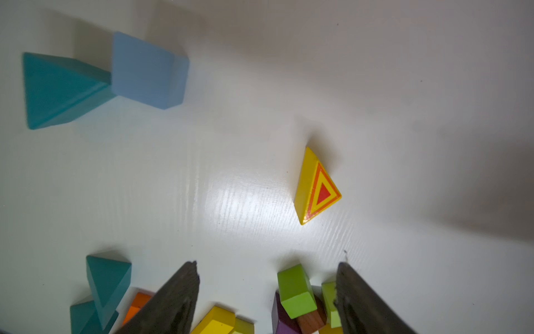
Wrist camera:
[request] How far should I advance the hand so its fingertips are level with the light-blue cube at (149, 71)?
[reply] Around 4.9 cm to go.
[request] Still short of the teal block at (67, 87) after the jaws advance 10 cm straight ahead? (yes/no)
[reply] No.
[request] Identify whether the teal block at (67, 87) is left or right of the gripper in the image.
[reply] left
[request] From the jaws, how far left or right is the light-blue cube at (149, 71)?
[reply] Around 6.3 cm to the left.
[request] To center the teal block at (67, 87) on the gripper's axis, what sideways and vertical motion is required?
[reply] Shift 10.8 cm to the left and 7.8 cm up.
